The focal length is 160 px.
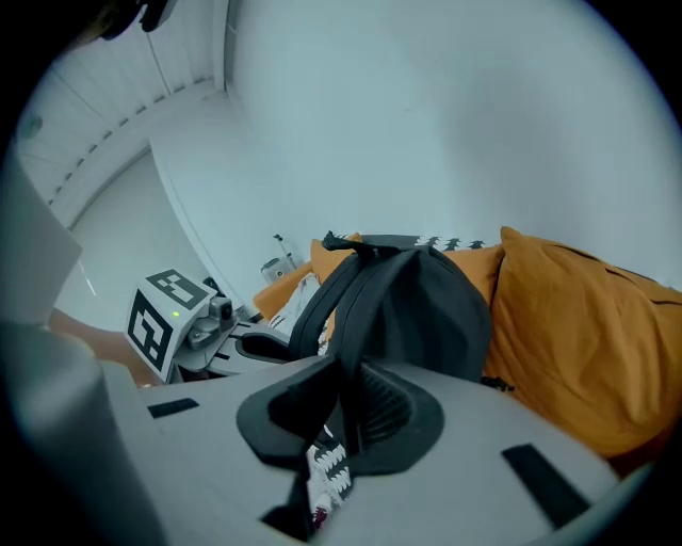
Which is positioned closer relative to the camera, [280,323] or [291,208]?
[280,323]

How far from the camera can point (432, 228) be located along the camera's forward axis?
1.664 feet

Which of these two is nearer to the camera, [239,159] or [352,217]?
[352,217]

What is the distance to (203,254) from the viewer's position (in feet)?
5.067

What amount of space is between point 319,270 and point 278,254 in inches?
45.52

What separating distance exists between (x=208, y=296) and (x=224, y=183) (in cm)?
207.6

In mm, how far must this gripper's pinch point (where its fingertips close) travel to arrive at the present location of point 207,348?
124

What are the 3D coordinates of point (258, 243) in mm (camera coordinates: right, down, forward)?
(-1029, -371, 1816)

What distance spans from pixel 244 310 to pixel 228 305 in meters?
2.169

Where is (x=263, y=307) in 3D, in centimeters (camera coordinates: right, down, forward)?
(-59.4, 24.9, 112.6)

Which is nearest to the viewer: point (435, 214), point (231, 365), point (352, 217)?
point (231, 365)

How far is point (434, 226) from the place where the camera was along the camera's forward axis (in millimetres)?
495

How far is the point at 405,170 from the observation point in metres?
0.463

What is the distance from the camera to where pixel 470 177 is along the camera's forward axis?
318 millimetres

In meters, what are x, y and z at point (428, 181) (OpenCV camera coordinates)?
(0.263, -0.284, 0.424)

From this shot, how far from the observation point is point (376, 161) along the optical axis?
0.530 meters

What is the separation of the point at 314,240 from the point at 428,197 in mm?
864

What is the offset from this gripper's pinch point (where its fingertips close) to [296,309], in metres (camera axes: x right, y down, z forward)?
(-0.283, 0.168, 0.869)

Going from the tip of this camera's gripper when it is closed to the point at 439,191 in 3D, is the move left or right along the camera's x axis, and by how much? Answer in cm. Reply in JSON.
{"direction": "right", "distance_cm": 29.6}

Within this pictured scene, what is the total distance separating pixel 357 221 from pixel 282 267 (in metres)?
1.314

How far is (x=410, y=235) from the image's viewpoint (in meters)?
0.599

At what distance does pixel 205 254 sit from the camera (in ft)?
5.109

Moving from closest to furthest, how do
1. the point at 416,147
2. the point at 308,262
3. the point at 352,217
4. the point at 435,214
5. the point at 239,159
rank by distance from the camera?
the point at 416,147, the point at 435,214, the point at 352,217, the point at 308,262, the point at 239,159

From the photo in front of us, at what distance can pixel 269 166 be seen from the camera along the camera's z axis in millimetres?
1363

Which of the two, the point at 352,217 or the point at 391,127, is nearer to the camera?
the point at 391,127

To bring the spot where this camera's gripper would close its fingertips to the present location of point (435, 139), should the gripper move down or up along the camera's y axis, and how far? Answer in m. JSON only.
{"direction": "up", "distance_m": 0.422}

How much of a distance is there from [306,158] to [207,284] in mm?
1939
